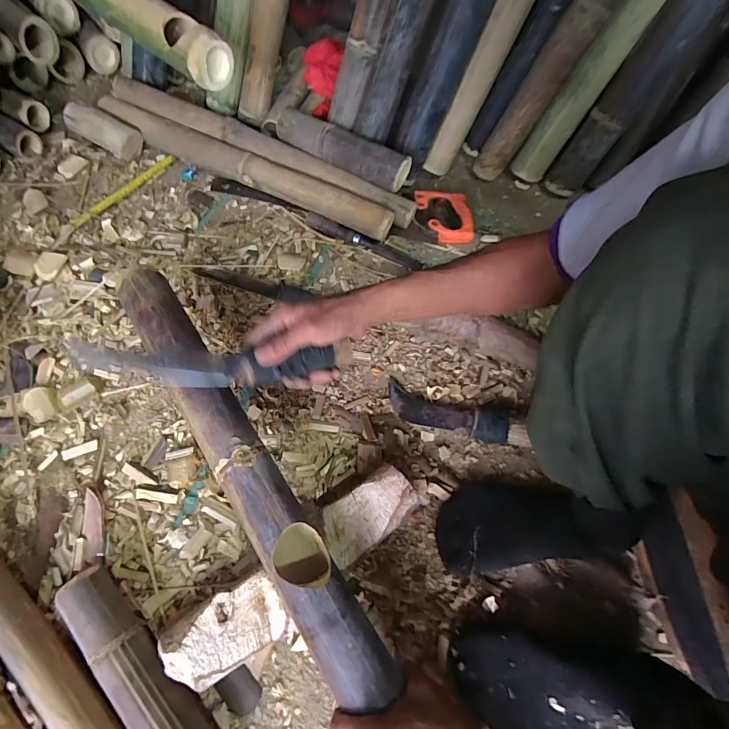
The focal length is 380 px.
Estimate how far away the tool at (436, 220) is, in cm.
74.0
